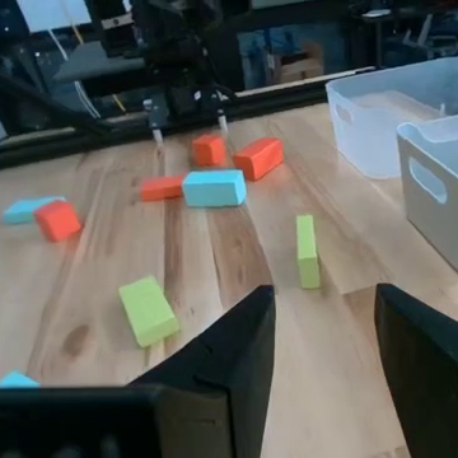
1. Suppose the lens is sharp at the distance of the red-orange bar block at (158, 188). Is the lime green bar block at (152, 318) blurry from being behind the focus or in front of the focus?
in front of the focus
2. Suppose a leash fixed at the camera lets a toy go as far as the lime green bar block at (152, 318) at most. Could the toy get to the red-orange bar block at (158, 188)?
no
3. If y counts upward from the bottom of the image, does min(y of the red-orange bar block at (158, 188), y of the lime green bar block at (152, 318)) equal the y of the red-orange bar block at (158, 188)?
no
